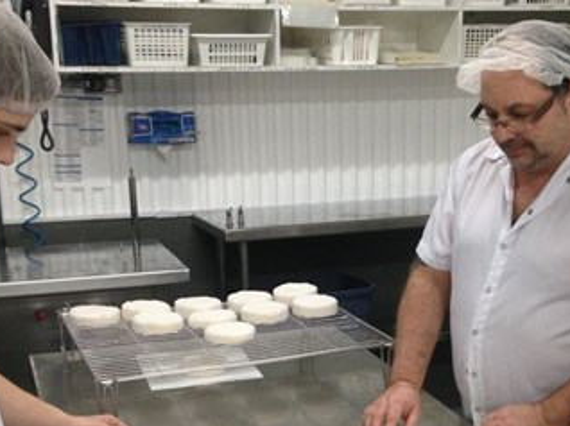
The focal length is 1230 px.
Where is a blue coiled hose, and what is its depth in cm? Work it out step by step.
Pixel: (27, 201)
Edge pixels: (24, 144), (36, 260)
Apparent span = √((36 − 24)² + (260 − 144)²) = 117 px
Real span ≈ 39.8 cm
Depth = focal length × real span / apparent span = 1230 × 39.8 / 117 = 418.4 cm
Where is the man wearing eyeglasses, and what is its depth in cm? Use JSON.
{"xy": [536, 262], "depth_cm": 249.2}
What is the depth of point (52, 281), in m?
3.573
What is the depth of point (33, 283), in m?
3.551
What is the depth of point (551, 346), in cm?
250.8
